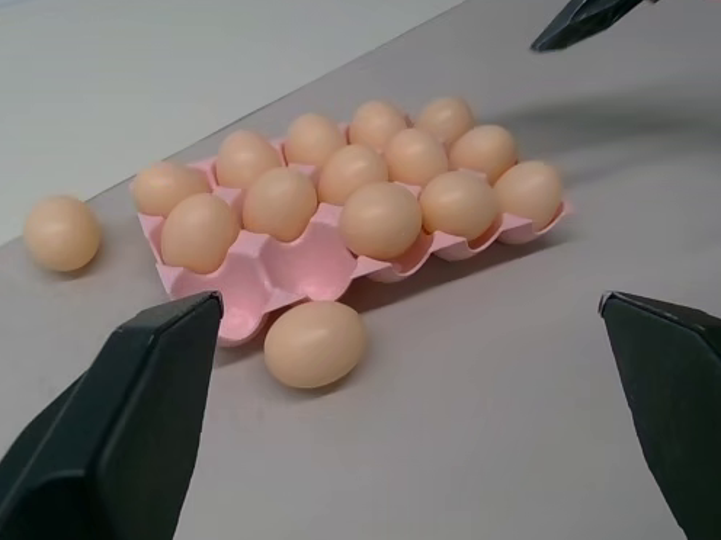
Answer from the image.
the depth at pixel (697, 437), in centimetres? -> about 7.6 cm
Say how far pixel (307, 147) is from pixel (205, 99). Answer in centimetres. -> about 17.9 cm
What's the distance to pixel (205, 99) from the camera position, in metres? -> about 0.478 m
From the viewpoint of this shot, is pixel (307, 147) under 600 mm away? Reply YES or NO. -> YES
